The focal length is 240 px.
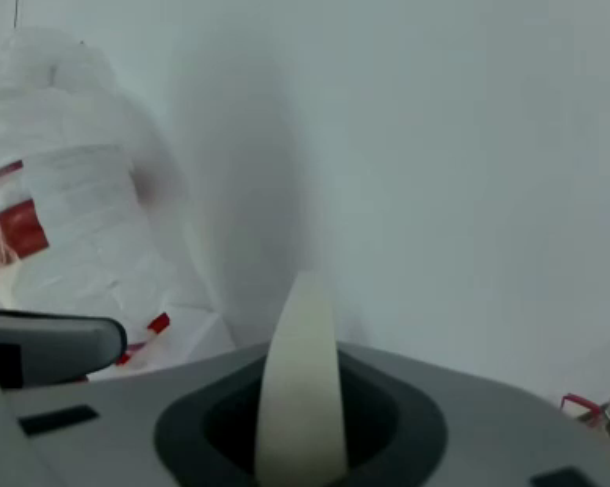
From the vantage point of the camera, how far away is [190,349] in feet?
1.080

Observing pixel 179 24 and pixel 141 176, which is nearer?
pixel 179 24

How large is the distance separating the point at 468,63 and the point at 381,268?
0.289 meters

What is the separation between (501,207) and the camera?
0.258 m

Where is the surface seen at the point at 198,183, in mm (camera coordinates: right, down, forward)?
(-158, -86, 324)

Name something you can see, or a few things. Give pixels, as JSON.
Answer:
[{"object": "pale strap", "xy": [298, 404]}]

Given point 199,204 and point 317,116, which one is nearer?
point 317,116

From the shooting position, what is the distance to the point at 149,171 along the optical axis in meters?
0.326

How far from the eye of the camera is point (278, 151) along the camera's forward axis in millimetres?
287

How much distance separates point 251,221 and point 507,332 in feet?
1.500

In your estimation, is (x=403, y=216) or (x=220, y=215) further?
(x=220, y=215)

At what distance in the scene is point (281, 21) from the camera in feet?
0.725

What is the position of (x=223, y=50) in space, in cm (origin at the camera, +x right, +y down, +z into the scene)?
(-10.9, -25.4, 24.6)

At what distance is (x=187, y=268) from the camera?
372mm

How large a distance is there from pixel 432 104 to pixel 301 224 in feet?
0.739

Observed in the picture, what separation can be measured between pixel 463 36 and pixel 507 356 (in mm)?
513

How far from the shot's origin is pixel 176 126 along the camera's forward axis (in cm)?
29.6

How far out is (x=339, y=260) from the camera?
327mm
